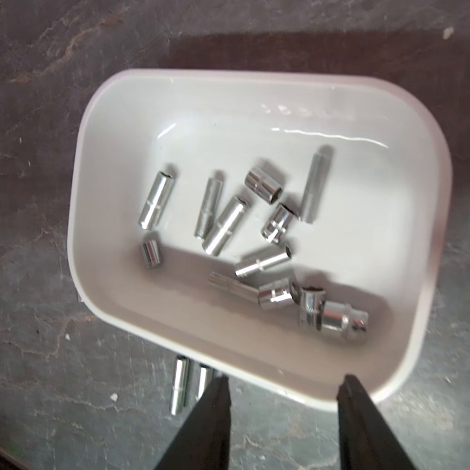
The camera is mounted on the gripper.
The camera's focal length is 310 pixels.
<question>Before grasping the short shiny socket at (261,183), does the gripper need to go left?
a. No
b. Yes</question>
<answer>b.</answer>
<question>Please tell me the depth of the thin socket at (215,185) as seen from the camera.
a. 0.258 m
b. 0.067 m
c. 0.132 m
d. 0.504 m</question>
<answer>a.</answer>
<question>How far across, left or right, is the thin socket at (215,185) from the jaws?
a. 0.054 m right
b. 0.054 m left</question>
<answer>b.</answer>
<question>How far to the side of the end effector does the longer silver socket at (159,193) lie?
a. 0.107 m right
b. 0.107 m left</question>
<answer>b.</answer>
